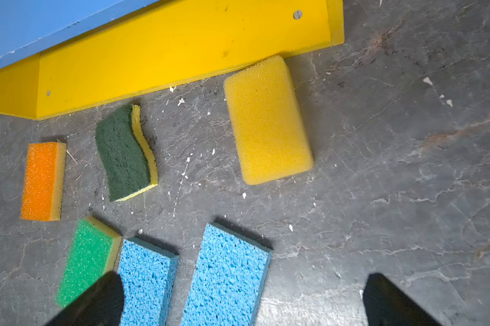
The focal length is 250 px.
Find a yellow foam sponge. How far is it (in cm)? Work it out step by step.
Location: (267, 120)
Edge pixels: (250, 66), (280, 178)
Apparent size = sqrt((280 - 250)^2 + (178 - 66)^2) = 116 px
True size ≈ 11.4 cm
Distance from the camera = focal length * true size / apparent size = 250 * 11.4 / 116 = 24.6 cm
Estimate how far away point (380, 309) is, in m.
0.08
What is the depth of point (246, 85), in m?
0.27
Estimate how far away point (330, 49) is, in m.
0.26
